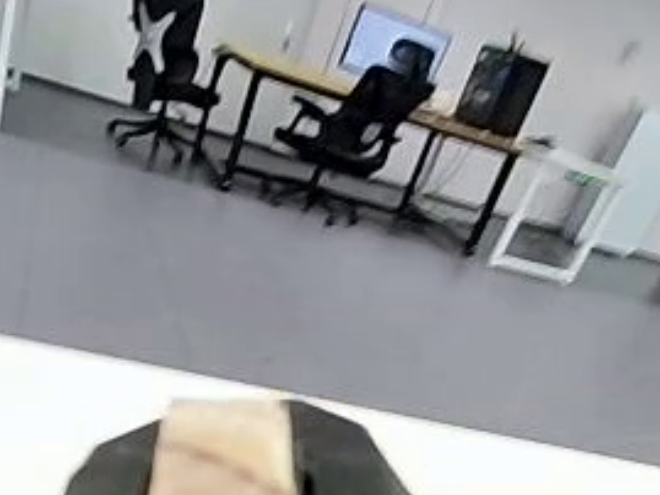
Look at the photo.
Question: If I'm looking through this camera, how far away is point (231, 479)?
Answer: 2.7 in.

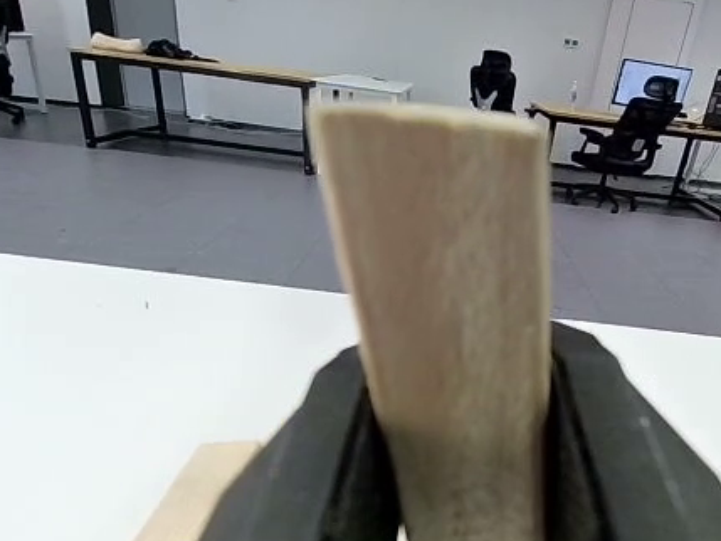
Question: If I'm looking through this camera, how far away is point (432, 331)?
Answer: 2.4 in.

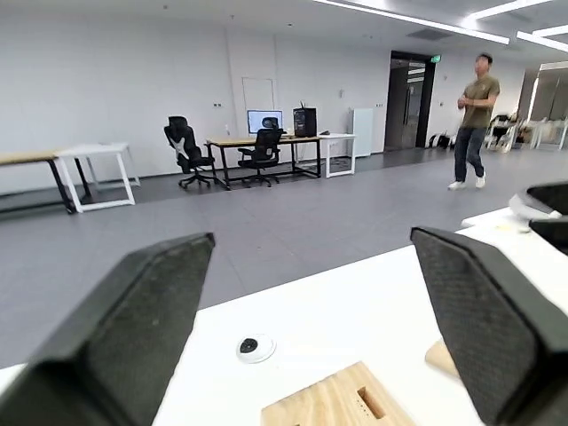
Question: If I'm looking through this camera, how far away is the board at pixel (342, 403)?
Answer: 11.3 in.

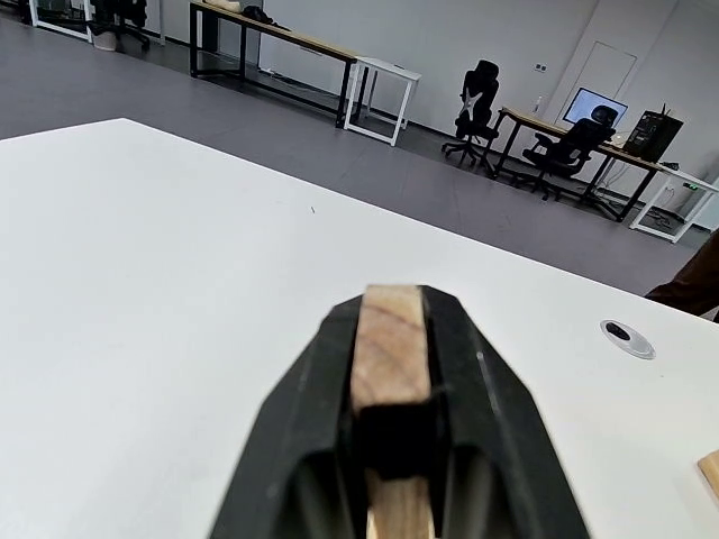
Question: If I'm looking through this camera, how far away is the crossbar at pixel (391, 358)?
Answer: 2.5 in.

